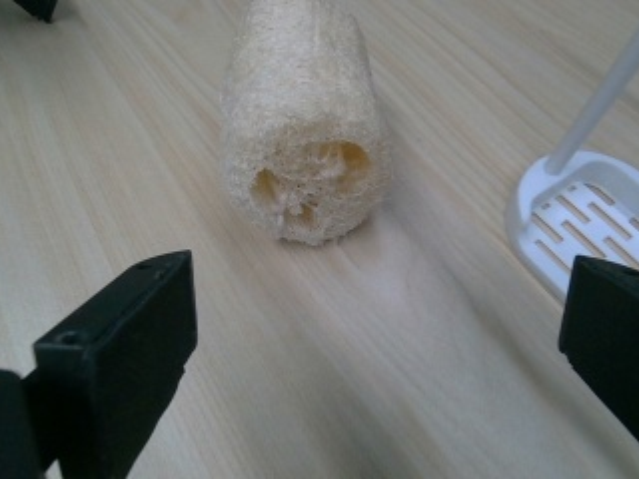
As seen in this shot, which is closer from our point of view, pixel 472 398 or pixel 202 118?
pixel 472 398

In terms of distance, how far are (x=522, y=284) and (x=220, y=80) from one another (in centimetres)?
18.2

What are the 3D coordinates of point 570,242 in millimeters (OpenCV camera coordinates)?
(107, 1, 181)

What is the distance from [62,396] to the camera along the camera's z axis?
59 mm

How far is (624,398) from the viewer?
74 millimetres

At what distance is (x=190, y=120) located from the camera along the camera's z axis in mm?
222

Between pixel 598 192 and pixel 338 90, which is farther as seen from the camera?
pixel 598 192

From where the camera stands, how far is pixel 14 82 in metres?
0.238

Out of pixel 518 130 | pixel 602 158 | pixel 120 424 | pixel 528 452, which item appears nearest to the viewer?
pixel 120 424

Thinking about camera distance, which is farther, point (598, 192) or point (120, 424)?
point (598, 192)

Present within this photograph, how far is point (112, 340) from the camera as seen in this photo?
6.3 centimetres

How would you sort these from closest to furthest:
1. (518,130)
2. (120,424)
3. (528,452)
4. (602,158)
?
(120,424) → (528,452) → (602,158) → (518,130)

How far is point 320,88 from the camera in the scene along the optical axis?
146 mm

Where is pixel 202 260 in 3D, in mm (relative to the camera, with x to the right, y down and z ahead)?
(-48, 9, 181)

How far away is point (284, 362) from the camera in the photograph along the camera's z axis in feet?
0.522

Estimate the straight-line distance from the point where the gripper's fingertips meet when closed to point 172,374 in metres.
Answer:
0.054

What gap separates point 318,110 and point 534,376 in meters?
0.122

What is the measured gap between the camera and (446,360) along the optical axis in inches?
6.25

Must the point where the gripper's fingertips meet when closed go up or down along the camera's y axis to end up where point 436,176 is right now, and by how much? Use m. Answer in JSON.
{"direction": "up", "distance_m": 0.036}

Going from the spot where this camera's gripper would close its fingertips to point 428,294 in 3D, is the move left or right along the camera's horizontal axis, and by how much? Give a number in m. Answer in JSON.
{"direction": "right", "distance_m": 0.031}

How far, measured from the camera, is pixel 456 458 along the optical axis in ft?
0.466

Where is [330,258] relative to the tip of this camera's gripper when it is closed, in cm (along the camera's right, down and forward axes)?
(-0.8, 0.1, 6.9)

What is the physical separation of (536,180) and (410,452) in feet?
0.395

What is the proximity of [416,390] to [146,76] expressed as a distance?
21.0 cm

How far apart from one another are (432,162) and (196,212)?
0.367 feet

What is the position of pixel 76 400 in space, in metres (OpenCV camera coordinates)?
(-0.033, 0.022, 0.059)

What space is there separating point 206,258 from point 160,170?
0.178 feet
